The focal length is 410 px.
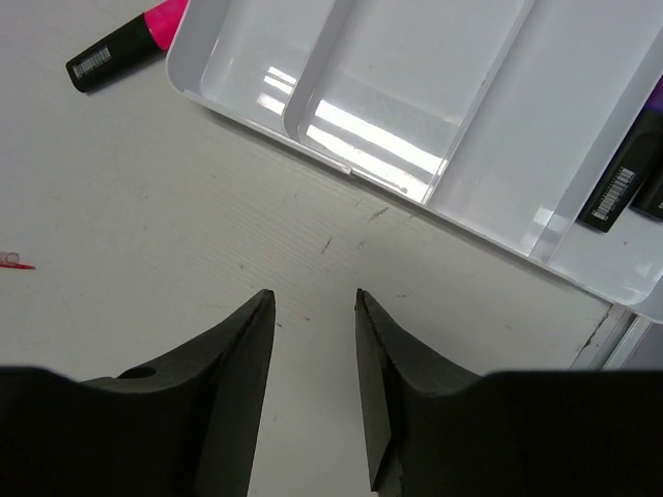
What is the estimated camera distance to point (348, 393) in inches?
11.90

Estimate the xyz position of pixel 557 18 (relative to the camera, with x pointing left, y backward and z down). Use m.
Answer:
(-0.141, -0.251, -0.148)

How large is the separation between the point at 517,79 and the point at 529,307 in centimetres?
15.0

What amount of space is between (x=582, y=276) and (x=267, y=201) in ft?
0.724

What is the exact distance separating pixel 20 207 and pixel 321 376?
277 mm

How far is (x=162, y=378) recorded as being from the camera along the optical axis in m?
0.070

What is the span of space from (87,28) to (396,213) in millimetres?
266

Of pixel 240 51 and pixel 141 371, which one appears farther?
pixel 240 51

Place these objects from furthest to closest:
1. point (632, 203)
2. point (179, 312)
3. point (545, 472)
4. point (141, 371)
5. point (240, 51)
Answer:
point (179, 312) > point (240, 51) > point (632, 203) > point (141, 371) > point (545, 472)

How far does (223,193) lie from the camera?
29.8cm

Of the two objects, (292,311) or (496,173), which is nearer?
(496,173)

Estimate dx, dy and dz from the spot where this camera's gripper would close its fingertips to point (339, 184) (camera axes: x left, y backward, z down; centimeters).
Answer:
(-1.1, -13.5, -6.5)

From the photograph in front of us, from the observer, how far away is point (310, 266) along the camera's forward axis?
29.5 centimetres

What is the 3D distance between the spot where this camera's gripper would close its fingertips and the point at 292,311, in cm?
15.5

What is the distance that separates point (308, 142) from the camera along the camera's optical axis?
28.2 centimetres

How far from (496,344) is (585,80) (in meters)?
0.181

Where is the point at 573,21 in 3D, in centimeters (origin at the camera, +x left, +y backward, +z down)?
(-15.0, -24.9, -14.5)

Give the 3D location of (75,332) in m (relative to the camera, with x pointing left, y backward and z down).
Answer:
(0.211, -0.330, 0.064)

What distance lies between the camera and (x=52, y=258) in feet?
1.066

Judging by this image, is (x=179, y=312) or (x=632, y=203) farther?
(x=179, y=312)

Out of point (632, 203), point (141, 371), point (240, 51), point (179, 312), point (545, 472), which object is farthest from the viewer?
point (179, 312)

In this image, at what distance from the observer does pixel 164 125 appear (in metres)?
0.298

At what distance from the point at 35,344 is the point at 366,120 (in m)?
0.325

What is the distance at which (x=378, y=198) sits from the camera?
0.926 ft

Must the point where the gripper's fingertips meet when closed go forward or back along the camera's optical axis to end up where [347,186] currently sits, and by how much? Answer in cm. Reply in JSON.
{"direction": "forward", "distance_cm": 13.5}

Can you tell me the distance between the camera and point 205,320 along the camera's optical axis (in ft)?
1.023

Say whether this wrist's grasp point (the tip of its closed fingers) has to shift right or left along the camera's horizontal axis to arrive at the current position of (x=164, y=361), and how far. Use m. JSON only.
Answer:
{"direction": "left", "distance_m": 0.028}
